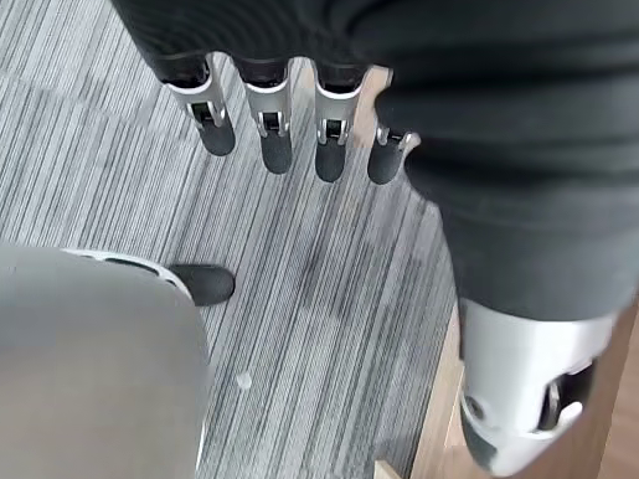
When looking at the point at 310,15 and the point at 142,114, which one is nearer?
the point at 310,15

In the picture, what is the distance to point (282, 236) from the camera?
0.647m

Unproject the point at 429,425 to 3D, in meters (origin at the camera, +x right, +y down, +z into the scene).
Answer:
(0.195, 0.329, 0.678)

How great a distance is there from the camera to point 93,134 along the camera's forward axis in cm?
58.5

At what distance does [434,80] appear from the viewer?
5.7 centimetres

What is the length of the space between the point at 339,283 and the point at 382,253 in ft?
0.316

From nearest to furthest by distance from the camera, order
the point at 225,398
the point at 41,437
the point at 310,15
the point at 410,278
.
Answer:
the point at 310,15
the point at 41,437
the point at 225,398
the point at 410,278

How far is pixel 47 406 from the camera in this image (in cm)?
12.9

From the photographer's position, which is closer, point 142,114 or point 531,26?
point 531,26

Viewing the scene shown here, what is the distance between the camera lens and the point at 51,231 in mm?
558

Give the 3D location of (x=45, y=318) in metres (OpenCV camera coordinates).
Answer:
(-0.102, 0.029, 0.139)

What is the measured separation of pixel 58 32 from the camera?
0.585 metres

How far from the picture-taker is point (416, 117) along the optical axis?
0.060m

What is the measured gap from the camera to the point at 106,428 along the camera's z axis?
5.93 inches

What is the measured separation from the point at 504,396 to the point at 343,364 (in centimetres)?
61.8

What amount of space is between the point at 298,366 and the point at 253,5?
62.2 cm

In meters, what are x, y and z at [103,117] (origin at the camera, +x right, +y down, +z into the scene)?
(-0.325, -0.183, 0.591)

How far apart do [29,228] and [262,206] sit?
1.115 feet

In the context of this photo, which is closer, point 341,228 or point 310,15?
point 310,15

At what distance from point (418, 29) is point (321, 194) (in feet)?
2.034

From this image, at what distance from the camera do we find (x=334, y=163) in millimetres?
183

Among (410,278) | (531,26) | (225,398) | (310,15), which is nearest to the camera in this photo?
(531,26)
